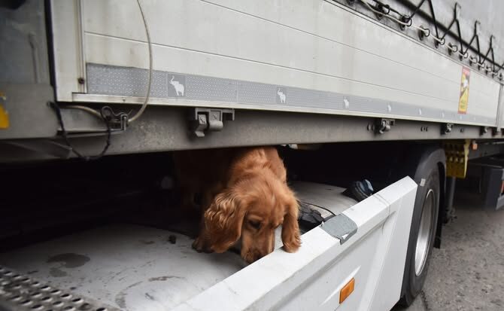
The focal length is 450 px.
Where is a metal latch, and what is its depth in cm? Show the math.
Position in the image: (209, 119)
Edge pixels: (192, 123), (234, 114)
Apparent span = √((234 - 192)² + (123 - 114)²) = 43 px
Real span ≈ 12.3 cm
Depth = focal length · real span / apparent span = 450 · 12.3 / 43 = 128.7 cm
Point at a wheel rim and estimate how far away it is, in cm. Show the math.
Position in the image: (424, 233)
Edge pixels: (417, 275), (431, 189)
Apparent span = √((431 - 417)² + (275 - 189)²) = 87 px
Real span ≈ 60.0 cm
Depth = focal length · real span / apparent span = 450 · 60.0 / 87 = 310.3 cm
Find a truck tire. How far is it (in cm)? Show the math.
Position in the image: (421, 236)
Edge pixels: (408, 304), (435, 166)
Apparent span = √((435 - 408)² + (304 - 166)²) = 141 px
Real span ≈ 91.3 cm
Depth = focal length · real span / apparent span = 450 · 91.3 / 141 = 291.4 cm
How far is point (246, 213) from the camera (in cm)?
158.1
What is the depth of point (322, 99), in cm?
170.2
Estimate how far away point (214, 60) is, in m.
1.30
